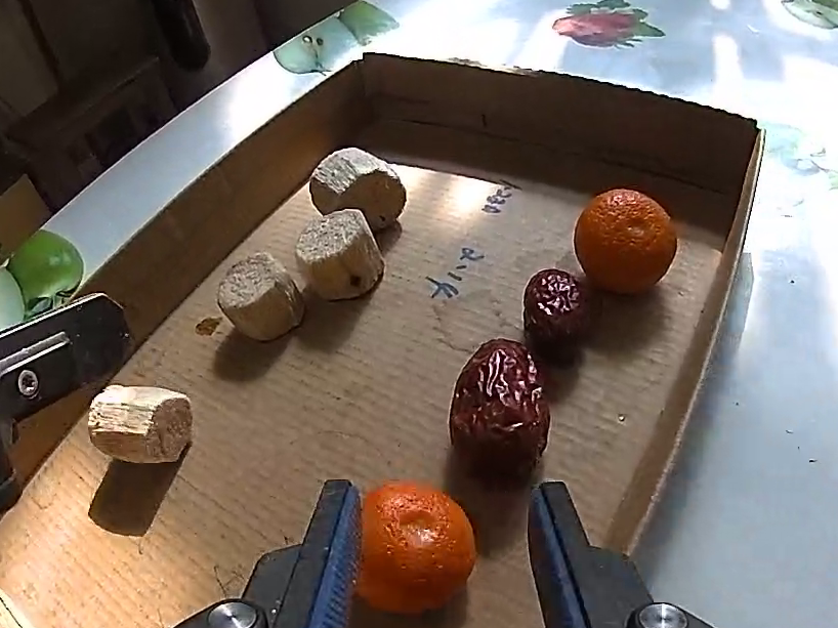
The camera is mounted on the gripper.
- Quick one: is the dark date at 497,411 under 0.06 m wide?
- yes
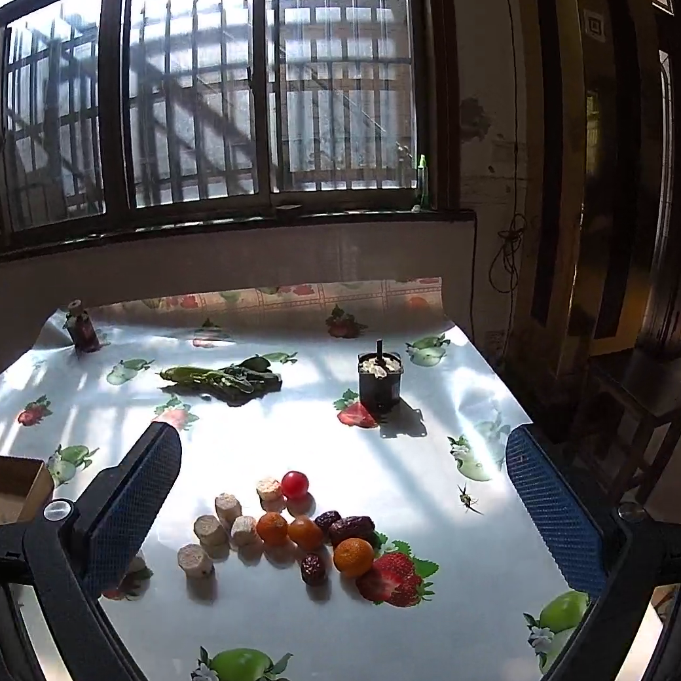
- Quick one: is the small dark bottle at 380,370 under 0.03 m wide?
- no
